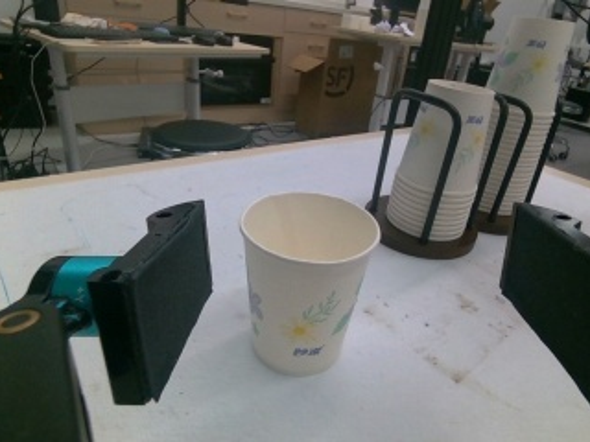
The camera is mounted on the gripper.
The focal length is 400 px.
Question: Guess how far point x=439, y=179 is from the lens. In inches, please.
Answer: Approximately 11.9 in

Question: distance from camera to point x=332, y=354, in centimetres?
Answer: Approximately 21.6 cm

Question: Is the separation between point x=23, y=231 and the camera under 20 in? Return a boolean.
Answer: True

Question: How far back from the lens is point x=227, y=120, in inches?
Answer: Approximately 108.5 in

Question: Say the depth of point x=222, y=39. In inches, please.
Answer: Approximately 63.5 in

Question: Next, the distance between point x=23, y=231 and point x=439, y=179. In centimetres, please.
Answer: Approximately 32.2 cm

